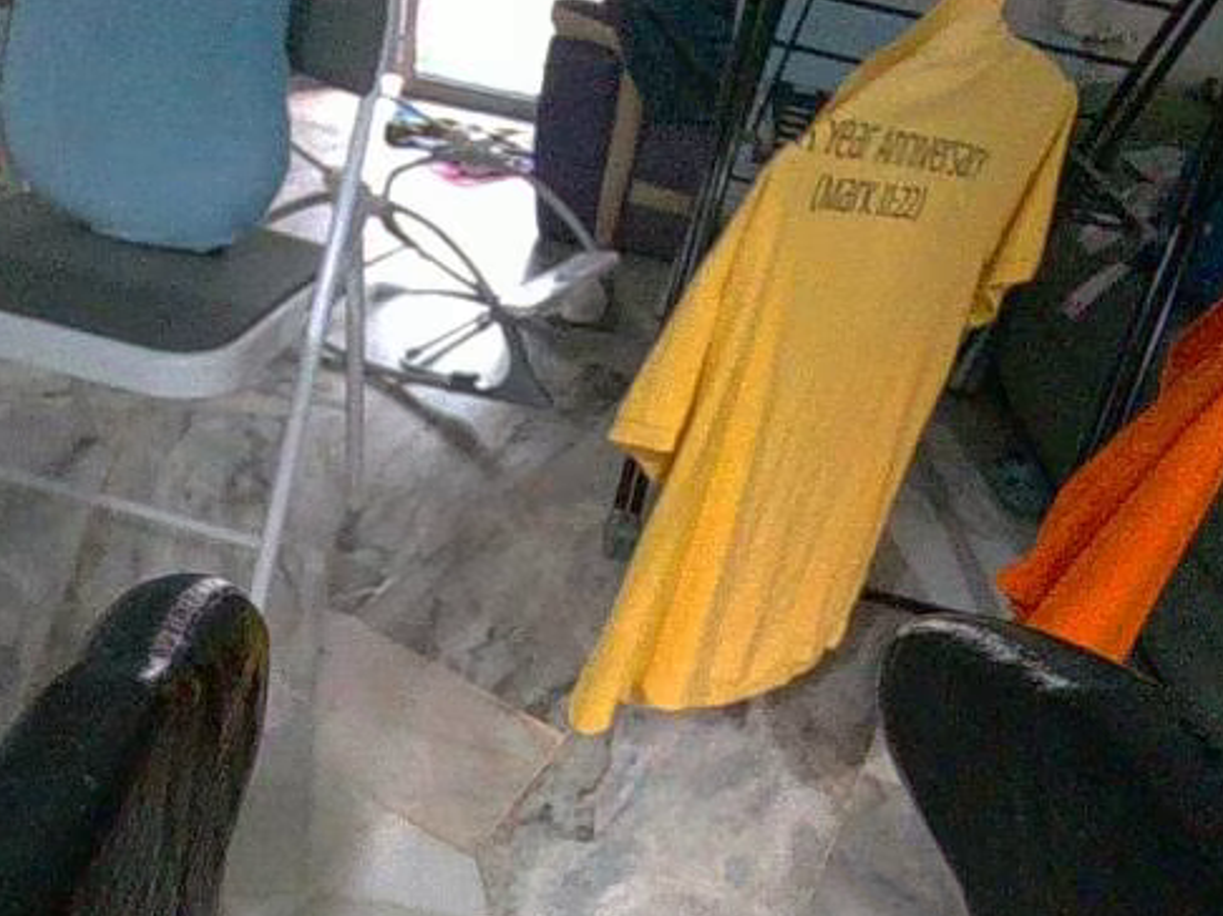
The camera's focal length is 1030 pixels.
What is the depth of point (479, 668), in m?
1.215
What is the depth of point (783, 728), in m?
1.218
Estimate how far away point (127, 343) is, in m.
0.845
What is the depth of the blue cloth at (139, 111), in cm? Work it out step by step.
Actual span ≈ 26.7 cm
Edge pixels: (0, 108), (285, 116)
Apparent span = √((285 − 0)² + (116 − 108)²) = 285 px
Depth = focal length × actual span ÷ apparent span = 1030 × 26.7 ÷ 285 = 96.5 cm
